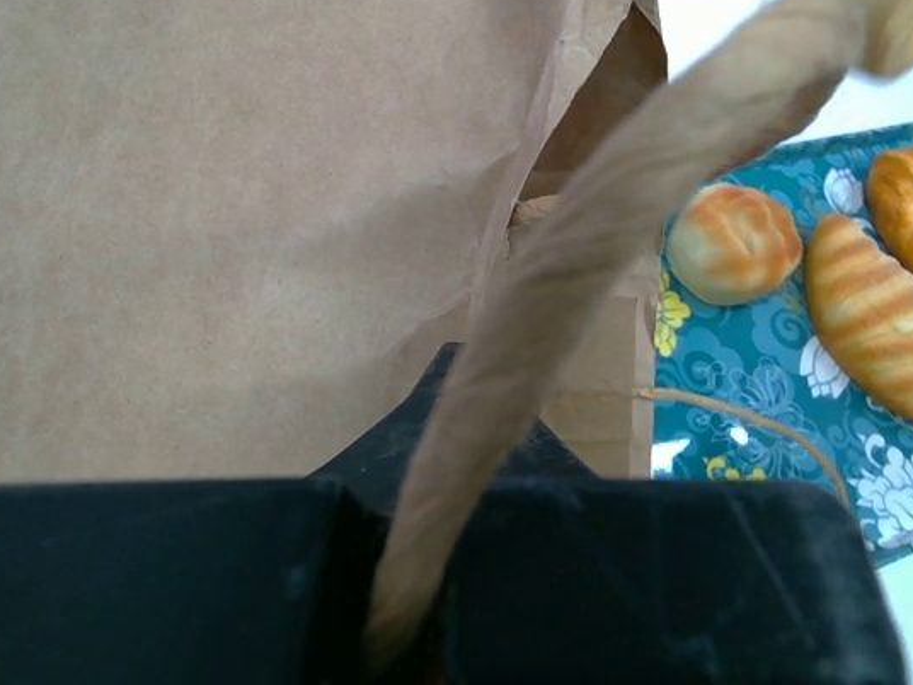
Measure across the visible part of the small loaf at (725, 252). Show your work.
Actual span ≈ 7.4 cm
Edges: (689, 288), (776, 202)
Span in pixels = √((776 − 689)² + (288 − 202)²) = 122 px
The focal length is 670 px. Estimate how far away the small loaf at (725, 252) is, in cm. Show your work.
Distance = focal length × actual span / span in pixels = 670 × 7.4 / 122 = 40.6 cm
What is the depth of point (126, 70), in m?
0.178
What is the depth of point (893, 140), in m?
0.510
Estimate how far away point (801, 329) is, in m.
0.424
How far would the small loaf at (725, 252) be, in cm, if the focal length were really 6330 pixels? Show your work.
Distance = focal length × actual span / span in pixels = 6330 × 7.4 / 122 = 384.0 cm
